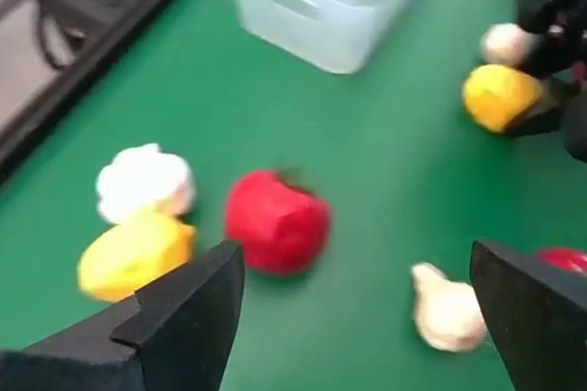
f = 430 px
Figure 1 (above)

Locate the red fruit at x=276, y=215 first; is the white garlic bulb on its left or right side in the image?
Right
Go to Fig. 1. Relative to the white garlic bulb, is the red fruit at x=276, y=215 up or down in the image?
Up
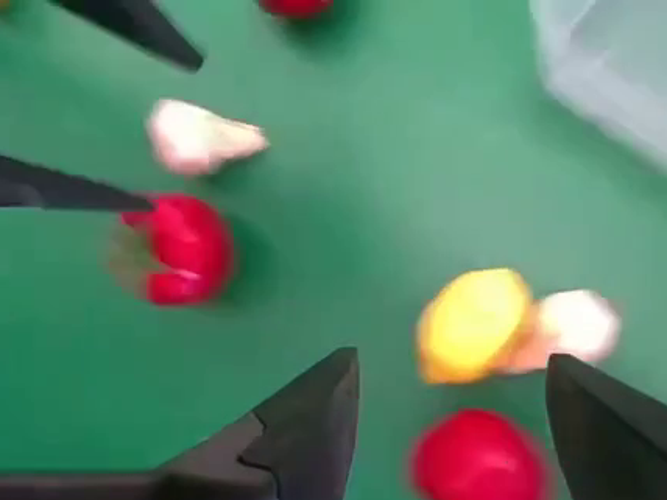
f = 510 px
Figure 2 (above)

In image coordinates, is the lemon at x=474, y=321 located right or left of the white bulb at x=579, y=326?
Left
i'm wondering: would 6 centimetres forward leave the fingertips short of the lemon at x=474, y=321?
Yes
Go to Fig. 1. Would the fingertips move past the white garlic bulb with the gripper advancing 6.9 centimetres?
No
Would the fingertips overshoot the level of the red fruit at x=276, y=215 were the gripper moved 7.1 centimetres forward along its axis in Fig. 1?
No
